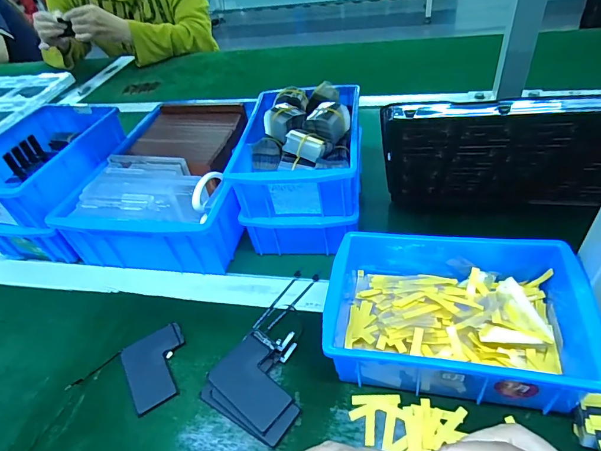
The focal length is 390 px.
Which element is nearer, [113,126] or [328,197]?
[328,197]

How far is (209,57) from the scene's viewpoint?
3.396 feet

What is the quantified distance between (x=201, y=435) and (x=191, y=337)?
0.10 meters

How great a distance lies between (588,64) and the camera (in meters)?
0.71

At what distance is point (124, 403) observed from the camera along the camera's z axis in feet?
1.17

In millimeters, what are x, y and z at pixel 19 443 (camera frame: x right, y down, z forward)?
(-241, 188, 341)

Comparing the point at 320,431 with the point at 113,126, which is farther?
the point at 113,126

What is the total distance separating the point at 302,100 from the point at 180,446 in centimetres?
38.7

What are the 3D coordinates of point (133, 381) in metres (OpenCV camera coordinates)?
(-0.155, 0.145, 0.368)

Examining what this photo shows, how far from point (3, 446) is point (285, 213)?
0.32 m

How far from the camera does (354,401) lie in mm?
330

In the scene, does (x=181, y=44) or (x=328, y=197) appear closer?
(x=328, y=197)

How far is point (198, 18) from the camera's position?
1.13 metres

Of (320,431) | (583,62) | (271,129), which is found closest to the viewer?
(320,431)

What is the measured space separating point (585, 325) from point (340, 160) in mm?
259

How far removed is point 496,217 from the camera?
1.593 ft

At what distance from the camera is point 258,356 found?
35.9cm

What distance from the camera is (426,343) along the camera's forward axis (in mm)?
334

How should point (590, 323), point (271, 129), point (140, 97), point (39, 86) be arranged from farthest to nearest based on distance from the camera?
1. point (39, 86)
2. point (140, 97)
3. point (271, 129)
4. point (590, 323)

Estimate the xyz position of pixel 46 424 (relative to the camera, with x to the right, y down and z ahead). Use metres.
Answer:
(-0.224, 0.177, 0.351)

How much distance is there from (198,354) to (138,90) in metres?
0.74

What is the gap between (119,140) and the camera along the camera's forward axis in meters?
0.57

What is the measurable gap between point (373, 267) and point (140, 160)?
0.33 m
